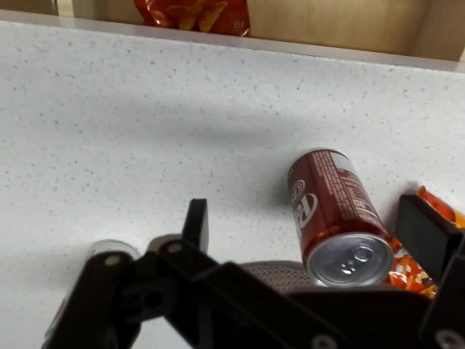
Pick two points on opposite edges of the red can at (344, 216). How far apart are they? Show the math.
Physical size ≈ 5.2 cm
Endpoints: (297, 226), (375, 211)
Size in pixels = √((375 − 297)² + (226 − 211)²) = 79 px
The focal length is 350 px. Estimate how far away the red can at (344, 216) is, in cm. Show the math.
Depth = focal length × physical size ÷ size in pixels = 350 × 5.2 ÷ 79 = 23.0 cm
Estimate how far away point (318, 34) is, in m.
0.392
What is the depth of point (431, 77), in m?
0.262
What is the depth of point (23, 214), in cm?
33.7
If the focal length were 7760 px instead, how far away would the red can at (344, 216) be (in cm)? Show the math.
Depth = focal length × physical size ÷ size in pixels = 7760 × 5.2 ÷ 79 = 510.8 cm
